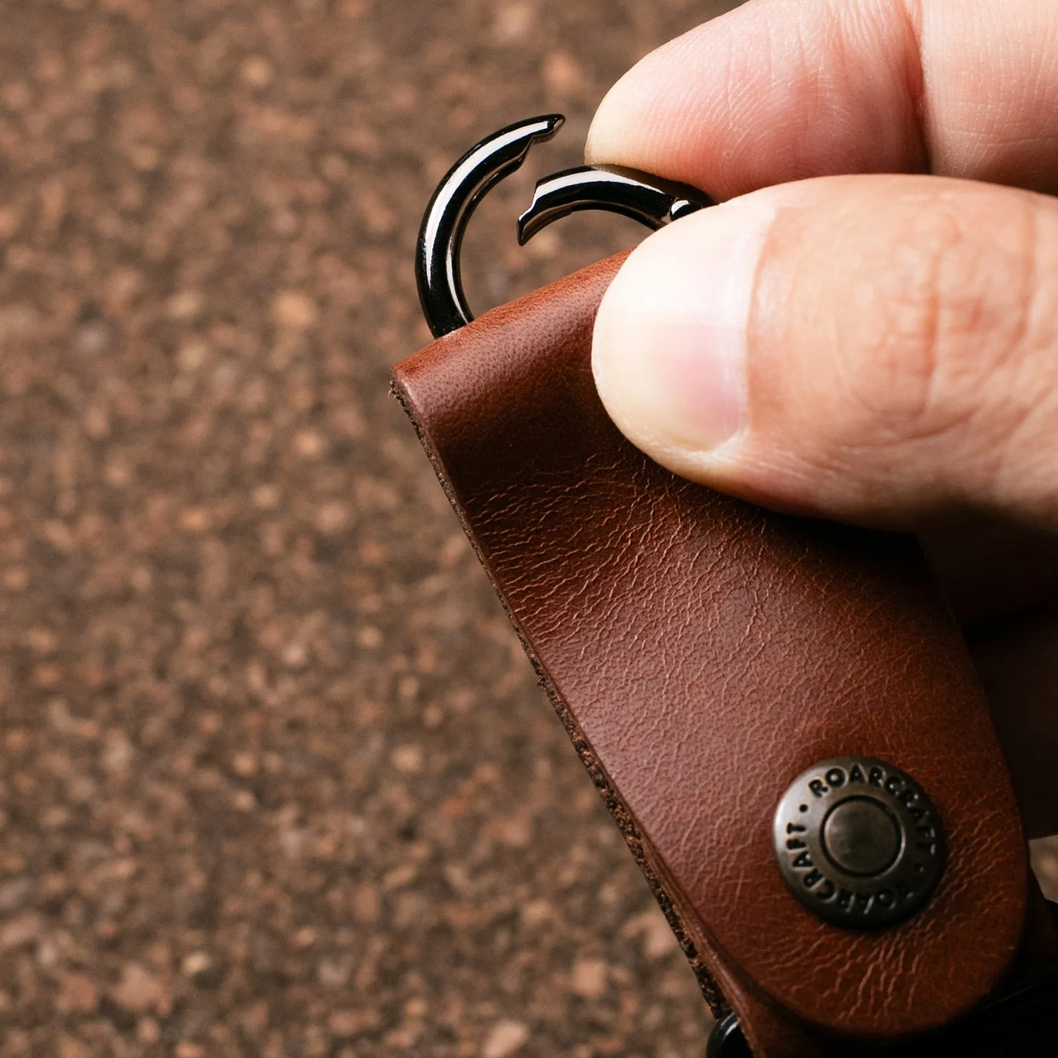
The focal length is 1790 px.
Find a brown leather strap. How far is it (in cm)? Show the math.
Location: (725, 677)
Endpoints: (465, 328), (966, 1008)
Span in pixels = √((966 - 465)² + (1008 - 328)²) = 845 px
Actual span ≈ 5.8 cm
Depth = focal length × actual span / span in pixels = 1790 × 5.8 / 845 = 12.3 cm
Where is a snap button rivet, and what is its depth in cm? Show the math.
Location: (858, 841)
Endpoints: (801, 775), (918, 909)
Span in pixels = √((918 - 801)² + (909 - 775)²) = 178 px
Actual span ≈ 1.2 cm
Depth = focal length × actual span / span in pixels = 1790 × 1.2 / 178 = 12.1 cm
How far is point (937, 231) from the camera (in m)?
0.12
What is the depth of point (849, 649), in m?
0.12
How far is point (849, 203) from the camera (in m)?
0.12
